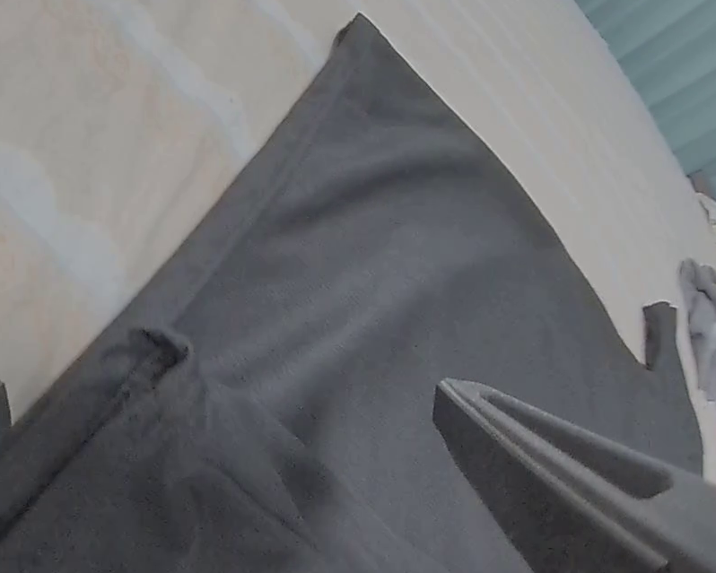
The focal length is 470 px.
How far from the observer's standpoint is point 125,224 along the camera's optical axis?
0.407 feet

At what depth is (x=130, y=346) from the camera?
0.380 ft

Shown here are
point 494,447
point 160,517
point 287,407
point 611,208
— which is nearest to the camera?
point 494,447

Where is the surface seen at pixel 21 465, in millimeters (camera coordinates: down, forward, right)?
(48, 93, -76)

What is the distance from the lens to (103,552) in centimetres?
10.2

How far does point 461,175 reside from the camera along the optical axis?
0.26m

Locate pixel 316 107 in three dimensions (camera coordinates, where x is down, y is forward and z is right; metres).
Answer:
(-0.076, 0.192, -0.016)

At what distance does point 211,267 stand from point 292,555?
0.09 metres

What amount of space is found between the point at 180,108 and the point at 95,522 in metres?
0.13

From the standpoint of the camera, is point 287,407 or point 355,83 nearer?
point 287,407

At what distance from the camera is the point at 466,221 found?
0.805 ft

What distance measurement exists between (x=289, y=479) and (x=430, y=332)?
0.09m

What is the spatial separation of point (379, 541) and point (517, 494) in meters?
0.09

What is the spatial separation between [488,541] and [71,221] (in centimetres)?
20.8

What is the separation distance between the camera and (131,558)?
0.11 metres

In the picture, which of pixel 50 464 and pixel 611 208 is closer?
pixel 50 464

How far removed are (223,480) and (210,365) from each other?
0.03 m

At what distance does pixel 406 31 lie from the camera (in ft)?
0.93

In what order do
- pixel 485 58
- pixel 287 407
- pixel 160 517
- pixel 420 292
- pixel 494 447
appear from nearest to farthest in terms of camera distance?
1. pixel 494 447
2. pixel 160 517
3. pixel 287 407
4. pixel 420 292
5. pixel 485 58

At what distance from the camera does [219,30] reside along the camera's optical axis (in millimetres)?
168

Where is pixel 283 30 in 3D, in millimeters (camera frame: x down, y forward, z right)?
(-119, 197, -31)

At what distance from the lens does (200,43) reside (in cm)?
15.9

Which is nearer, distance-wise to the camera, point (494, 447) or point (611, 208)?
point (494, 447)
